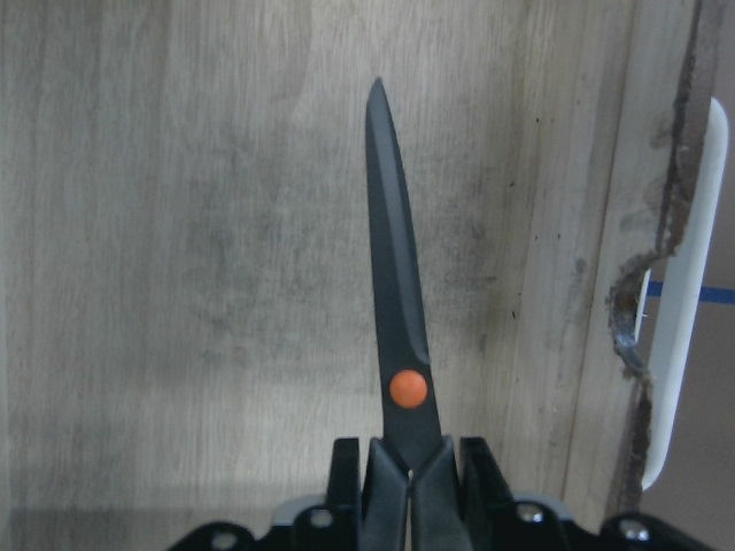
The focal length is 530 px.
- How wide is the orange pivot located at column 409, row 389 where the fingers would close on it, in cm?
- 1.0 centimetres, roughly.
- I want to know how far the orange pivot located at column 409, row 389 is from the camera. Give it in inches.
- Estimated at 5.6 inches.
